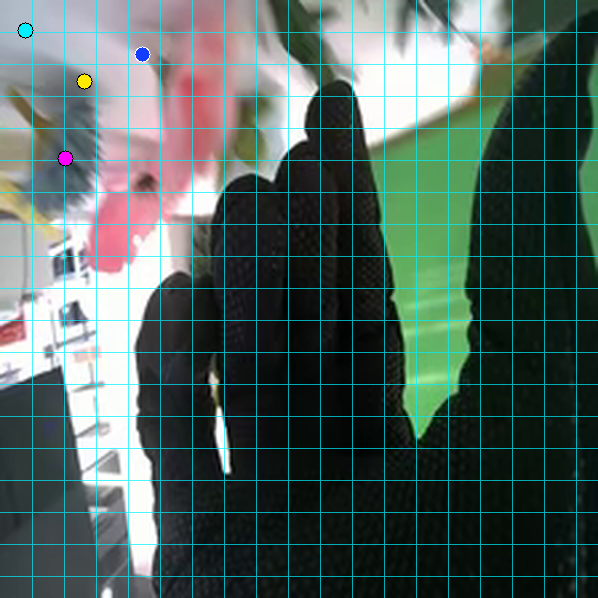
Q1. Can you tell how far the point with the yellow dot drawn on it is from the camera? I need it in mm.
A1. approximately 117 mm

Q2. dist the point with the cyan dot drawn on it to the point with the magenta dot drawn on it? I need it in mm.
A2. approximately 33 mm

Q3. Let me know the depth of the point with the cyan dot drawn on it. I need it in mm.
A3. approximately 93 mm

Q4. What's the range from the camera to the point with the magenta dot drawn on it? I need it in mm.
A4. approximately 121 mm

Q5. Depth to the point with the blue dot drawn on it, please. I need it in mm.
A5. approximately 113 mm

